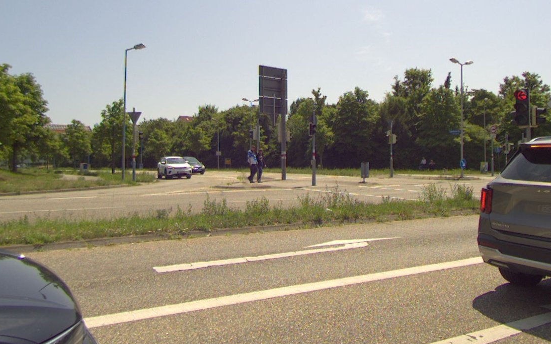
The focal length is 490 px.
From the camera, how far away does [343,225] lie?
985 cm

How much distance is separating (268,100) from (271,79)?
4.48 feet

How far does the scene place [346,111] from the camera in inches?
2416

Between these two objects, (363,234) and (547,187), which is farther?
(363,234)

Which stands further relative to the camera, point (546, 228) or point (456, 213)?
point (456, 213)

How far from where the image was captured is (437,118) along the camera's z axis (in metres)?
57.5

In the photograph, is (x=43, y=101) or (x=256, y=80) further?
(x=43, y=101)

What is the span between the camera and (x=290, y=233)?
886 cm

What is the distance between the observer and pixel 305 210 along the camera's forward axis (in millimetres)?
10611

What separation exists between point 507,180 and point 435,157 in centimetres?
5622

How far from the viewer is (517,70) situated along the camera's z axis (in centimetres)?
6743

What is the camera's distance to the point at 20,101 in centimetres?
3020

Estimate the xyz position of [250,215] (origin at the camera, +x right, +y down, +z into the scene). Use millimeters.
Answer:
(-525, 842, 9980)

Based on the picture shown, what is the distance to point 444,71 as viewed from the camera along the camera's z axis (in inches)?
2688

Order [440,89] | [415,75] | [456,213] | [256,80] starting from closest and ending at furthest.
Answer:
[456,213], [256,80], [440,89], [415,75]

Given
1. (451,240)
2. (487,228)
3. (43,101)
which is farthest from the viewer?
(43,101)

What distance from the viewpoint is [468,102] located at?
64102 millimetres

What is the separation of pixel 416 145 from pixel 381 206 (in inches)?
2003

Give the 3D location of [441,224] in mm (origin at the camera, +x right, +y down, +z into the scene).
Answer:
(3460, 1036, 10467)

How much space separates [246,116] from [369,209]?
55.5 metres

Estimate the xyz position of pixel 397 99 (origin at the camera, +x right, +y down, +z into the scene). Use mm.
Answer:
(15504, -8943, 62766)

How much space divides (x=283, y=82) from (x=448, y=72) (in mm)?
45128

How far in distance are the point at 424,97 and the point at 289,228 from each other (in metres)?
53.7
